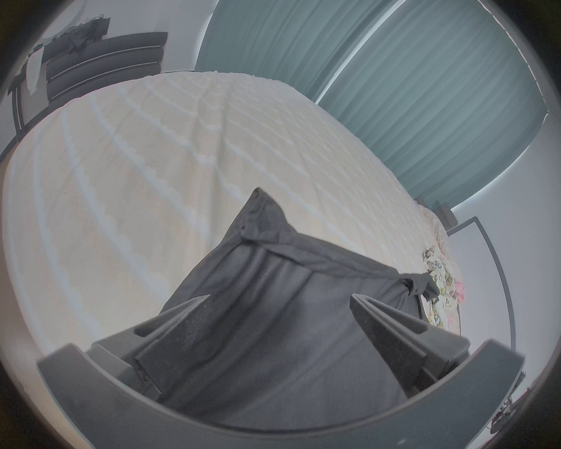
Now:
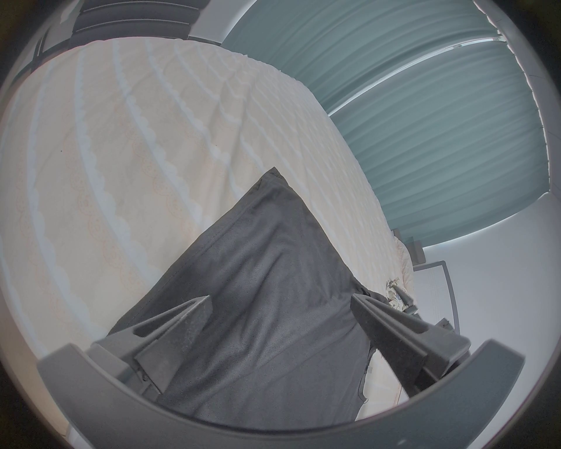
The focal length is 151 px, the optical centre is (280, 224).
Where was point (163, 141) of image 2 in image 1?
[151, 162]
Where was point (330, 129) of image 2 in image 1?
[319, 114]
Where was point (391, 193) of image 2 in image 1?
[403, 161]
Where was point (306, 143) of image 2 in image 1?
[296, 131]
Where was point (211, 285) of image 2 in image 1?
[215, 282]
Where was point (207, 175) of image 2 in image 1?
[197, 180]
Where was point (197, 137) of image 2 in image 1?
[182, 151]
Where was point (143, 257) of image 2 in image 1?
[146, 265]
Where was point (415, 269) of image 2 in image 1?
[449, 234]
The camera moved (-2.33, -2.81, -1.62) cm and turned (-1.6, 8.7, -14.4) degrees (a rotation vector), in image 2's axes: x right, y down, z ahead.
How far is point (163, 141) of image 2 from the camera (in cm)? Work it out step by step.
In image 1: (151, 162)
Lens distortion: too large to triangulate
Depth by eye ≈ 14.4 cm
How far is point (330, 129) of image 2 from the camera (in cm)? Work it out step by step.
In image 1: (319, 114)
Lens distortion: too large to triangulate
Depth by eye ≈ 76.1 cm
